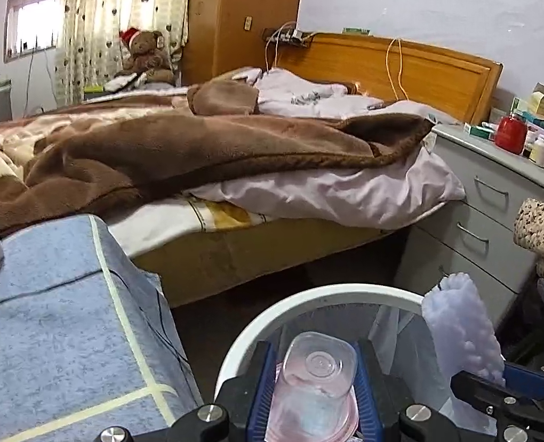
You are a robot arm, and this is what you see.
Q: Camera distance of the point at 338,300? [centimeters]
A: 28.7 cm.
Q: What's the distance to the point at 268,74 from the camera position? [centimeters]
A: 166.0 cm.
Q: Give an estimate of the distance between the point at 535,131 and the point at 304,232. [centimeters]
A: 76.9 cm.
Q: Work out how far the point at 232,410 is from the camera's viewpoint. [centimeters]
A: 7.7 cm.
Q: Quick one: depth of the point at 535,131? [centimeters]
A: 72.6 cm.
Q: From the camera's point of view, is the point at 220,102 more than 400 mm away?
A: Yes.
